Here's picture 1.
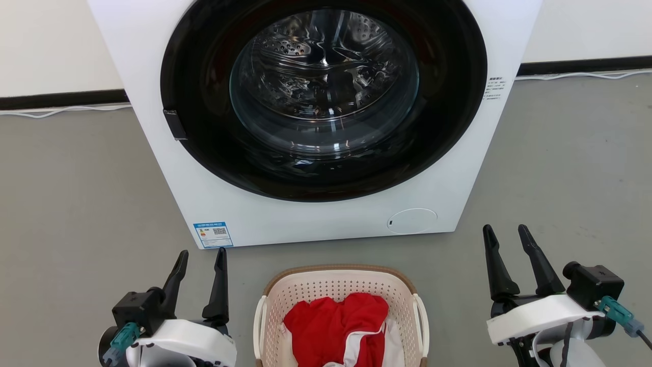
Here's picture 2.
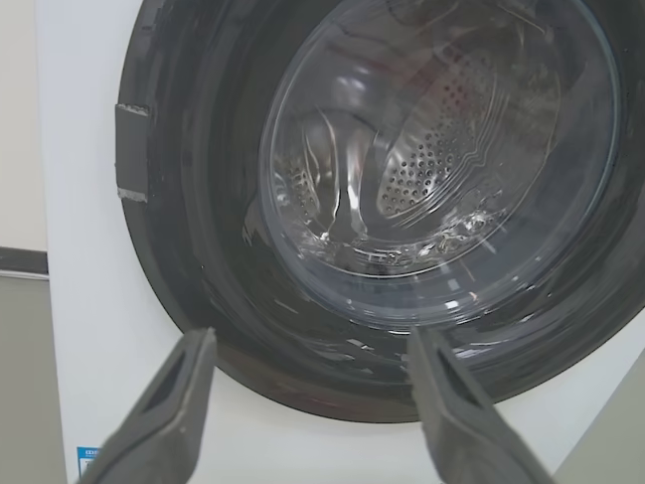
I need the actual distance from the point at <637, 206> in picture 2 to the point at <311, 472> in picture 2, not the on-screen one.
approx. 41.4 centimeters
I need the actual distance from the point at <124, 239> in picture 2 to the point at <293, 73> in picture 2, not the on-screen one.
approx. 17.0 centimeters
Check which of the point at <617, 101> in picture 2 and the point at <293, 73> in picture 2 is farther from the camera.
the point at <617, 101> in picture 2
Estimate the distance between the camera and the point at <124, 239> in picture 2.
approx. 35.5 centimeters
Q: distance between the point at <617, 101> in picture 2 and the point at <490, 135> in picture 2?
approx. 9.9 centimeters
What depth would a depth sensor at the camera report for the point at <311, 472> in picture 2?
approx. 51.5 centimeters
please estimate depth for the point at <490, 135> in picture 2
approx. 42.6 centimeters
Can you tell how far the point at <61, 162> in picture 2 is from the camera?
approx. 32.3 centimeters
